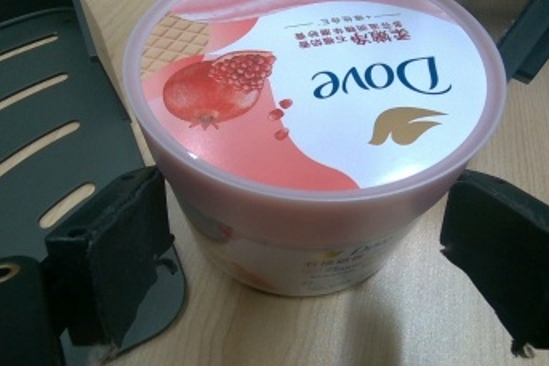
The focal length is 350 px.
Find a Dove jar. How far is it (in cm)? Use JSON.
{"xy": [314, 90], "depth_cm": 7.3}
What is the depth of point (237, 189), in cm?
6.2
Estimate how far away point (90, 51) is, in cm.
14.1
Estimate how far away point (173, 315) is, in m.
0.119
